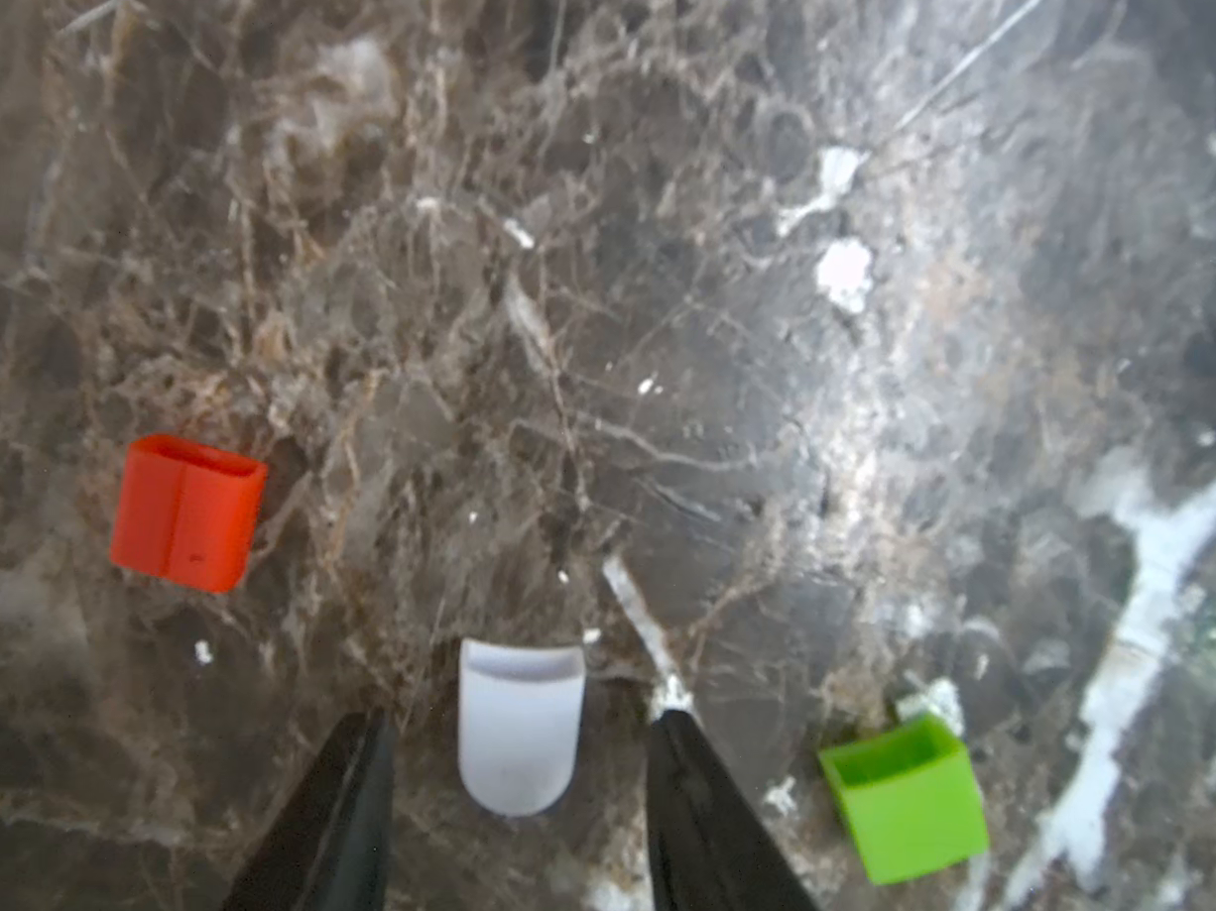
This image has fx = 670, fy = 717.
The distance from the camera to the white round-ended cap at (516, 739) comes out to 9.2 cm.
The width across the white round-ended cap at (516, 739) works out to 1.7 cm.
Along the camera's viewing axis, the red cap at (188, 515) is 8.8 cm out.
